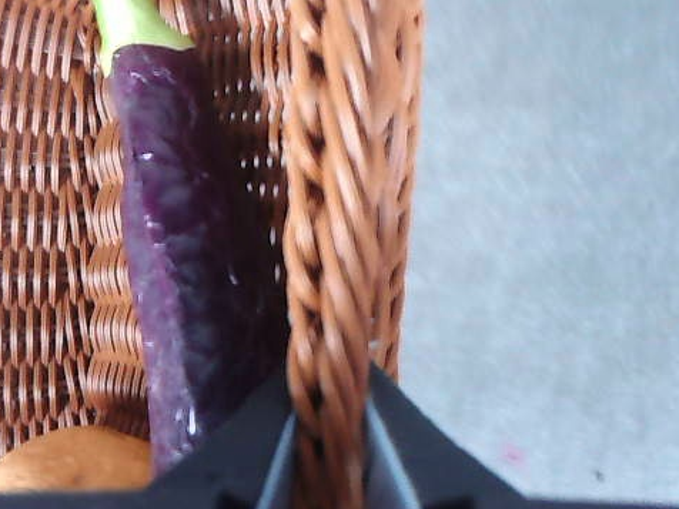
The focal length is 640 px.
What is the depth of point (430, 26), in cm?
35.3
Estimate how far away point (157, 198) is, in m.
0.168
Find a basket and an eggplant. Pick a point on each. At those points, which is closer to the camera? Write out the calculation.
Basket: at (298, 0), depth ~ 11.0 cm
Eggplant: at (206, 295), depth ~ 16.2 cm
Depths: 11.0 < 16.2
Answer: basket
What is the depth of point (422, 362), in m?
0.322
